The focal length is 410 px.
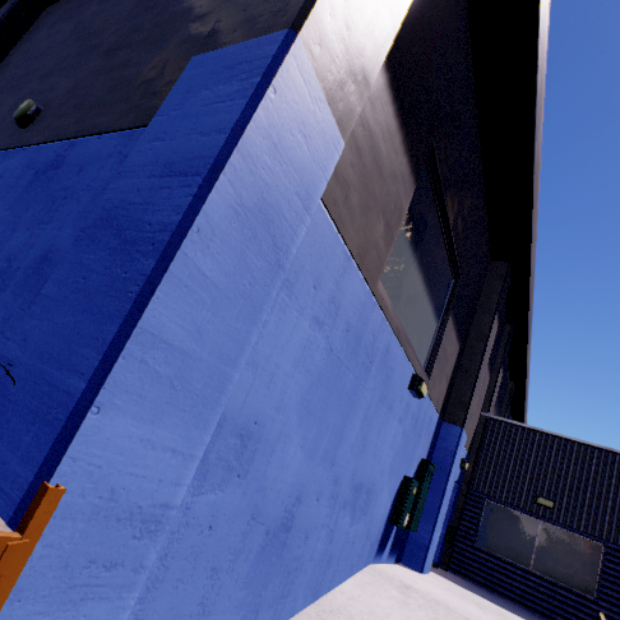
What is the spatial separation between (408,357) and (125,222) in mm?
5958

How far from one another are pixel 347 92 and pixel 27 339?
2.87m

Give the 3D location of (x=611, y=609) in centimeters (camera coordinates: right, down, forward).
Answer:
(780, 780, 1097)

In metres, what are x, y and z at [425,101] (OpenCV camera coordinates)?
(1.61, -2.94, 6.05)

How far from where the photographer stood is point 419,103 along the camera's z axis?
5866 mm

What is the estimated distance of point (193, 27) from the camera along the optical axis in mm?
4843

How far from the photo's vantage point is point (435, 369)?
9172 millimetres

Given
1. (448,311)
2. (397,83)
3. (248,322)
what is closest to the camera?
(248,322)

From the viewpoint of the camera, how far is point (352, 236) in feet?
15.9

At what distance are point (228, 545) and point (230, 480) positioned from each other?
700 mm

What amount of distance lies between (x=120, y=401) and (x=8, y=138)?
639 cm

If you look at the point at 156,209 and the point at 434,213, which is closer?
the point at 156,209

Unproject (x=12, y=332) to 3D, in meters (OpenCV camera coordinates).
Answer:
(-2.56, 0.19, 3.31)

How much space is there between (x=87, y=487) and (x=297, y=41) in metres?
2.87

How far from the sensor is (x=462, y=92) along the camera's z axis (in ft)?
24.4

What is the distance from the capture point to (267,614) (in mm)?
4566

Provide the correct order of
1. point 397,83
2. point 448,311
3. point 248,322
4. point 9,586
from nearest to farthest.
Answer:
point 9,586, point 248,322, point 397,83, point 448,311

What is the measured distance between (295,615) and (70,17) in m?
11.4

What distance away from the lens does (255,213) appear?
2588mm

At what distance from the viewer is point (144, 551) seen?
2214 mm

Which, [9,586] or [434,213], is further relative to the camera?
[434,213]

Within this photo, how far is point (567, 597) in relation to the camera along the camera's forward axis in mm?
11379

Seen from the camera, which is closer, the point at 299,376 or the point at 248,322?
the point at 248,322
